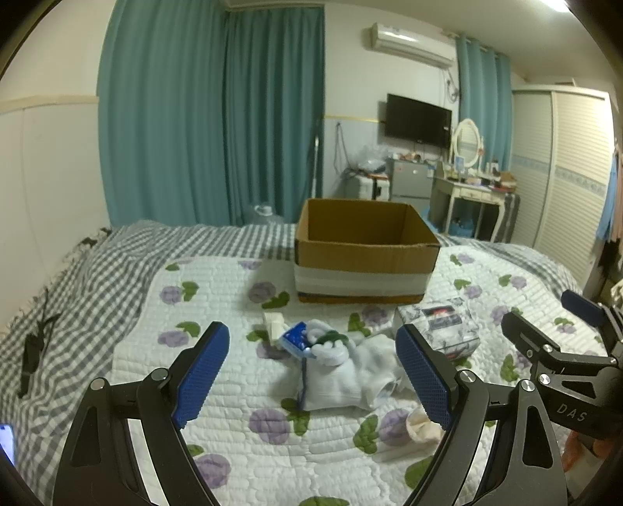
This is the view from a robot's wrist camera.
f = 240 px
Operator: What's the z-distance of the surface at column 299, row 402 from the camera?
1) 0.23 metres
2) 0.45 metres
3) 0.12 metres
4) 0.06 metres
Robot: 1
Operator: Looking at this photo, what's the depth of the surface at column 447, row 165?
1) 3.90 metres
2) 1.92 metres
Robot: 2
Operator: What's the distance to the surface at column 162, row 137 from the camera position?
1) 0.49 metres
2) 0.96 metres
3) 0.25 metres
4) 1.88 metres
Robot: 2
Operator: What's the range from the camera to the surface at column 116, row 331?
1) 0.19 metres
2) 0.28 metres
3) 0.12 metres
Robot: 2
